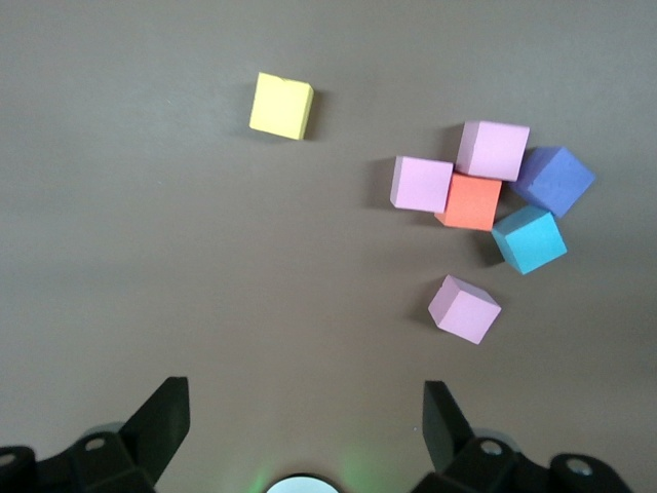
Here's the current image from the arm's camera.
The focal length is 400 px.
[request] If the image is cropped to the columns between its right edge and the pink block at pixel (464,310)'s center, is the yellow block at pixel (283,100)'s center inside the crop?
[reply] no
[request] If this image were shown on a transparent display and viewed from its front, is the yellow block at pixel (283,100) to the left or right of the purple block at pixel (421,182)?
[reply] left
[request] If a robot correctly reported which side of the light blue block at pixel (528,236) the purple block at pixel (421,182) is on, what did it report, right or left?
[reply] left
